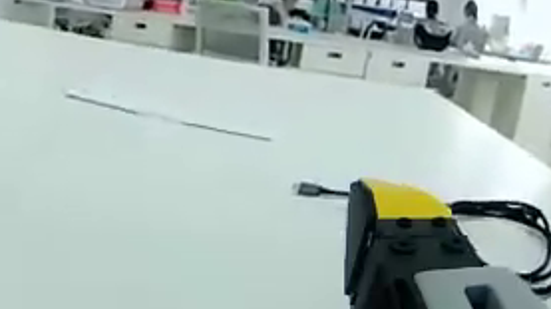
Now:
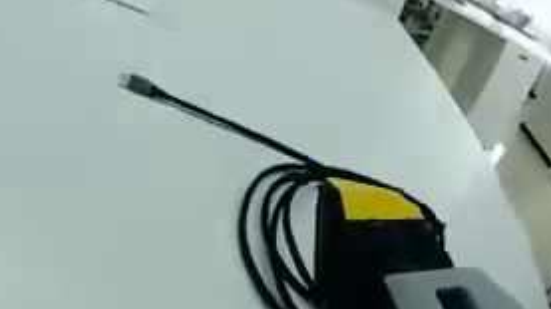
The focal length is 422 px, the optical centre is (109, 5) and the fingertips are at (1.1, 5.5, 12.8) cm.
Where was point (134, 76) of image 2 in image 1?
[302, 184]
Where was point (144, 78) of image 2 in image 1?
[310, 183]
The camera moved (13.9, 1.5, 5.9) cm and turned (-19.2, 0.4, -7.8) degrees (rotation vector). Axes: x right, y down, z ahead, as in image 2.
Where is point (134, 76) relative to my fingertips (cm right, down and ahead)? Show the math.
Same point in image 1: (302, 184)
Lens distortion: too large to triangulate
Depth ≈ 30.7 cm
Right of the camera = (x - centre x) · depth / focal length = (134 - 109) · 30.7 / 422 = 1.8 cm
Down from the camera = (y - centre y) · depth / focal length = (76 - 5) · 30.7 / 422 = 5.2 cm
Offset = (right, down, depth) - fingertips = (1.8, 5.2, 30.7) - (1.1, 5.5, 12.8) = (0.7, -0.3, 17.9) cm
Between the fingers? no
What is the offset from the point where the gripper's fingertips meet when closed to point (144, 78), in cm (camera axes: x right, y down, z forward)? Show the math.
Same point in image 1: (310, 183)
Lens distortion: too large to triangulate
Depth ≈ 30.5 cm
Right of the camera = (x - centre x) · depth / focal length = (144 - 109) · 30.5 / 422 = 2.5 cm
Down from the camera = (y - centre y) · depth / focal length = (78 - 5) · 30.5 / 422 = 5.3 cm
Offset = (right, down, depth) - fingertips = (2.5, 5.3, 30.5) - (1.1, 5.5, 12.8) = (1.4, -0.2, 17.7) cm
Between the fingers? no
